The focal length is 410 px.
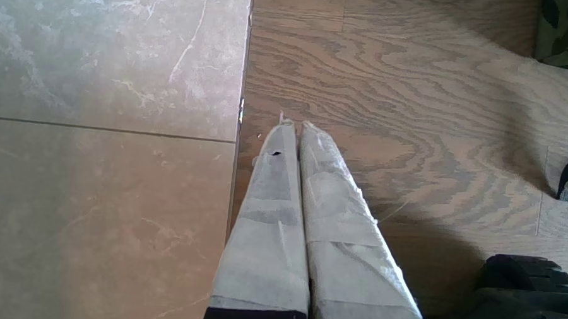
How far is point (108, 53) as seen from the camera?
567 mm

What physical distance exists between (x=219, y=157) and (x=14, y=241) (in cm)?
32.8

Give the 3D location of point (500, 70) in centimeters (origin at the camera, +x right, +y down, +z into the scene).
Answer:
(31.2, -12.8, 59.9)

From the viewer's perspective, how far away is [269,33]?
0.581 metres

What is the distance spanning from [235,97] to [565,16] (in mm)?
447

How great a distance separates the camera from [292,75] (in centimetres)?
58.5

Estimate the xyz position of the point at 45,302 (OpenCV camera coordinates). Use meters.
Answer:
(-0.351, 0.211, 0.573)

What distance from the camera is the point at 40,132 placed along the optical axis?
0.565 metres

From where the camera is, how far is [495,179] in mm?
605

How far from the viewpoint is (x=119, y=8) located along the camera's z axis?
56.7 centimetres

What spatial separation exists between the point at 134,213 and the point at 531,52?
0.618 metres

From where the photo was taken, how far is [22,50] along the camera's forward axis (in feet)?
1.839

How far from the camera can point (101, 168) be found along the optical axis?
57.0 cm

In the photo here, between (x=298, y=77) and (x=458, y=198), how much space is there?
11.50 inches

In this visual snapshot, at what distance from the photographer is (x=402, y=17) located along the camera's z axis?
58.9 cm

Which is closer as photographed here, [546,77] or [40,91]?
[40,91]

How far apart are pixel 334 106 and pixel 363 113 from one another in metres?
0.043

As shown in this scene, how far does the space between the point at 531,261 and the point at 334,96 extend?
33.3 cm

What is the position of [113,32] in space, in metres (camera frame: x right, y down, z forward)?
(-0.247, -0.184, 0.567)

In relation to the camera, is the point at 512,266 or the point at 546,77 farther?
the point at 546,77
